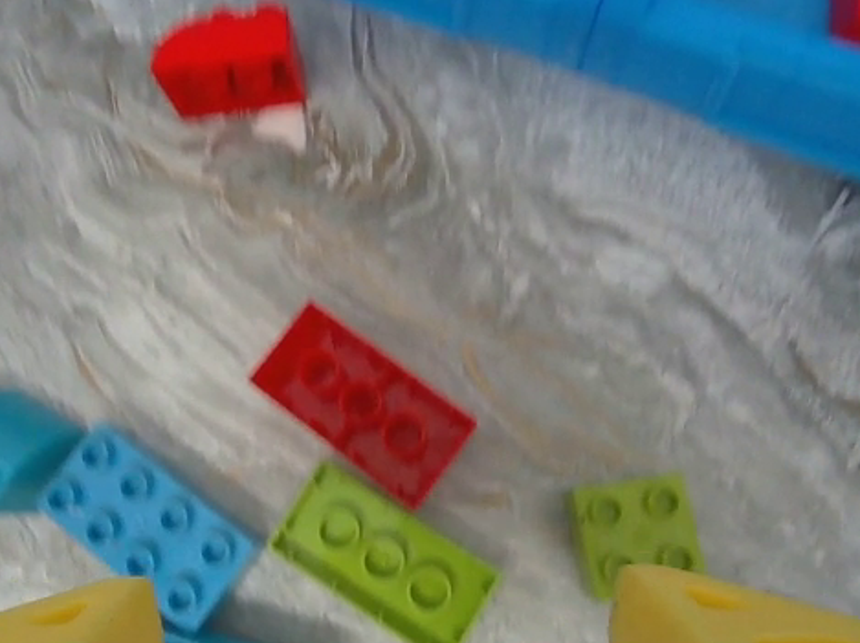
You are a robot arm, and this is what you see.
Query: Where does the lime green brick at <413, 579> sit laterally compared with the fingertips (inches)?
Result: right by 0.4 inches
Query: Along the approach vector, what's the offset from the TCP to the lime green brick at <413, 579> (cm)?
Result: approximately 8.9 centimetres
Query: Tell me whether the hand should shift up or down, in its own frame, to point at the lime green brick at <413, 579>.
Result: down
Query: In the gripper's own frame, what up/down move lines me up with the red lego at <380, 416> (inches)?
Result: down by 1.6 inches
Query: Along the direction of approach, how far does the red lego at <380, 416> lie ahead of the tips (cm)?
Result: approximately 11.3 centimetres
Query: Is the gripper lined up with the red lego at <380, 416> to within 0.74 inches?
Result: no
